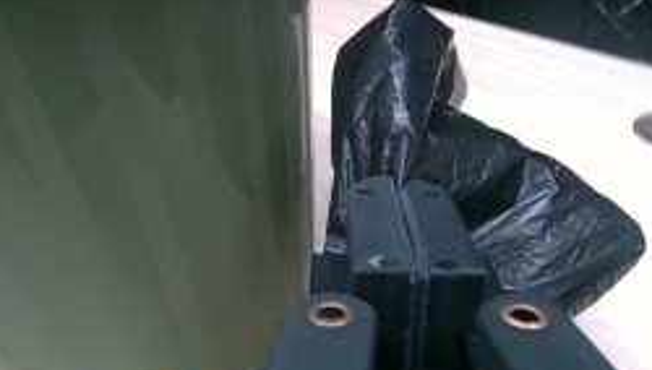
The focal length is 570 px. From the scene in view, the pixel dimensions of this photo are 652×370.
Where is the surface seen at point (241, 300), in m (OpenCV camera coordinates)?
(-0.028, 0.039, 0.190)

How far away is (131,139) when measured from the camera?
0.134m

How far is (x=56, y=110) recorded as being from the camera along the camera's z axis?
0.404ft

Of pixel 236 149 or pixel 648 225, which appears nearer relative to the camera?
pixel 236 149

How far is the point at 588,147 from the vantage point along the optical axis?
0.359 m

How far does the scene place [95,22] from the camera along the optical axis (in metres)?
0.115

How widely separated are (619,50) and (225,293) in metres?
1.906

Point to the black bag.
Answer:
(515, 212)

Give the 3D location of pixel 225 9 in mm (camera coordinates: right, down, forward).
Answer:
(-23, -41, 131)

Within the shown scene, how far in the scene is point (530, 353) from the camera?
62 millimetres

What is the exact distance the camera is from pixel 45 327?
16.2cm

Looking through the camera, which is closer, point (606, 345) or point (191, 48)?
point (191, 48)

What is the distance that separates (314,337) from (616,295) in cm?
23.9

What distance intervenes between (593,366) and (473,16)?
1.736 metres

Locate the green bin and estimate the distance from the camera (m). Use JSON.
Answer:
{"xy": [45, 168], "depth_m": 0.131}

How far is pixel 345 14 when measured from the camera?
59.5 cm

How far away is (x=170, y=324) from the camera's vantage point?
0.581 ft

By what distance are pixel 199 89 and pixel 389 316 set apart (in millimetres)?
83

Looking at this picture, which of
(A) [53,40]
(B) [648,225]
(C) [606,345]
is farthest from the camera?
(B) [648,225]
